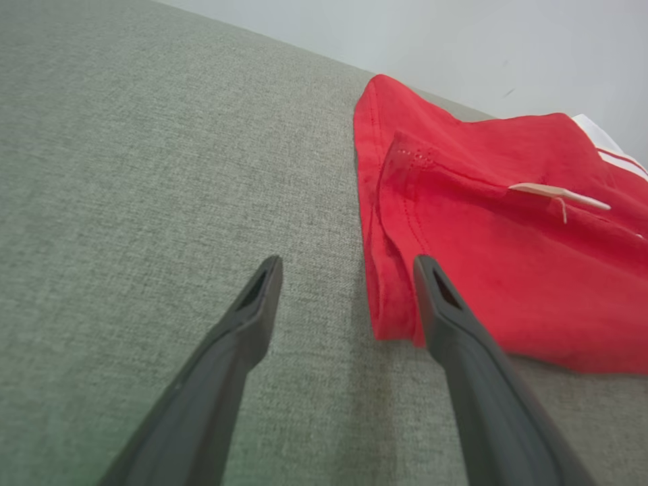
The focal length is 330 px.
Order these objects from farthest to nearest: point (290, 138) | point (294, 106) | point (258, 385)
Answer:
point (294, 106)
point (290, 138)
point (258, 385)

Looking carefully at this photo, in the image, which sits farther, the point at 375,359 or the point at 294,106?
the point at 294,106

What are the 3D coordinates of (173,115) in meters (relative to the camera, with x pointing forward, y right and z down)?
(0.168, -0.074, -0.063)

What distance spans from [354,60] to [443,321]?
46.5 centimetres

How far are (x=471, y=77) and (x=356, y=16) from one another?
0.18 metres

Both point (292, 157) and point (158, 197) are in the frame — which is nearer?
point (158, 197)

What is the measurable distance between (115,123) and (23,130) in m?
0.03

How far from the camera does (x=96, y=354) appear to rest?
0.09 meters

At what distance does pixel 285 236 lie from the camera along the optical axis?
0.13 m

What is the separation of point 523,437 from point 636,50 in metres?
0.62

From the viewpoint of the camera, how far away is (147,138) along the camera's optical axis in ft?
0.50

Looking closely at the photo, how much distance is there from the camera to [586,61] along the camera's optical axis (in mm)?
436

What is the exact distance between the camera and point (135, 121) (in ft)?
0.52

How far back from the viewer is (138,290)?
0.352ft

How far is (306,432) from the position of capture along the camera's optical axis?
94 mm

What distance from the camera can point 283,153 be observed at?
0.17 m

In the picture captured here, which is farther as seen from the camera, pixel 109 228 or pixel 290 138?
pixel 290 138

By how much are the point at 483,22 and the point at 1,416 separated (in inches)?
21.80

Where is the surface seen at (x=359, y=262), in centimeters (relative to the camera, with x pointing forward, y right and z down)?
(13.6, 1.5, 0.9)

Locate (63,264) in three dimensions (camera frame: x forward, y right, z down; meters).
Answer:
(0.106, -0.083, 0.007)

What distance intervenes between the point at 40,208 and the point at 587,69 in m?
0.63

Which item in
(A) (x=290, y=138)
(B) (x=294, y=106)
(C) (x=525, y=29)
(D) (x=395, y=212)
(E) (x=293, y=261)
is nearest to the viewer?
(E) (x=293, y=261)

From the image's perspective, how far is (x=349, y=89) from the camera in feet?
0.83
